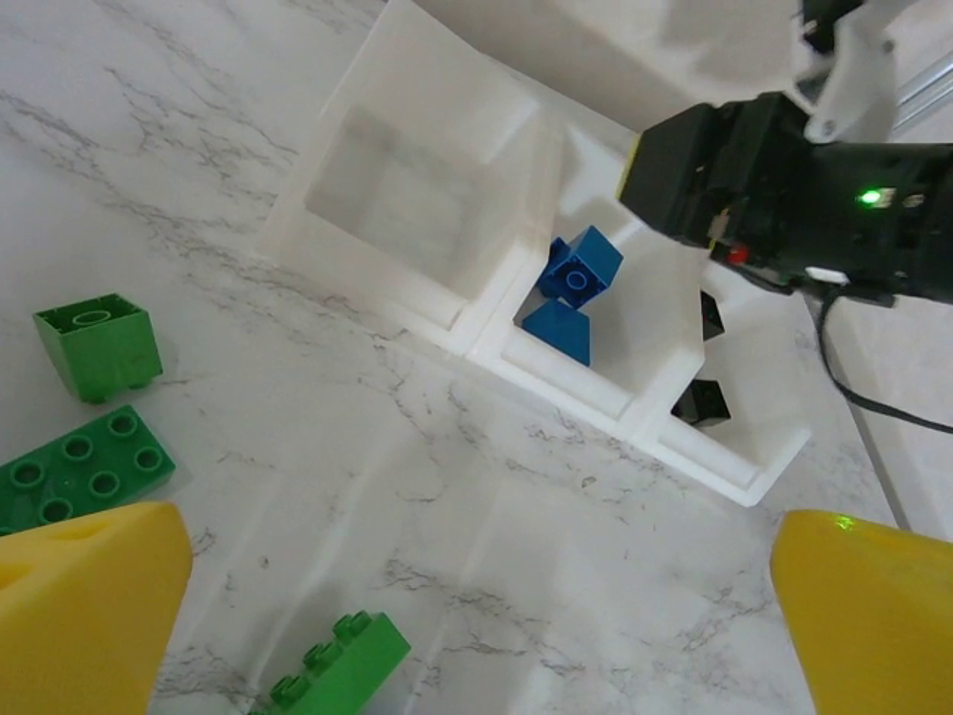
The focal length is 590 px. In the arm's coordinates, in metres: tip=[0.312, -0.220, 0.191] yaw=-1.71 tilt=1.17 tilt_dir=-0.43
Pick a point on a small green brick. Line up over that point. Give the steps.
Small green brick: at (97, 341)
Where the gripper would land: (218, 636)
Error right in the picture ~ -0.074 m
Error up in the picture ~ 0.093 m
Picture right, in the arm's axes = (cos(yaw), sin(yaw)) = (cos(-1.71), sin(-1.71)) = (-0.139, -0.990)
Picture up, in the arm's axes = (-sin(yaw), cos(yaw)) = (0.990, -0.139)
Move = error right * picture right + error up * picture up = -0.074 * (-0.139, -0.990) + 0.093 * (0.990, -0.139) = (0.102, 0.060) m
New position = tip + move = (0.312, -0.220) + (0.102, 0.060) = (0.414, -0.160) m
Length of the move = sqrt(0.102**2 + 0.060**2) = 0.118 m
Lined up already (within 0.02 m)? 0.118 >= 0.02, so no
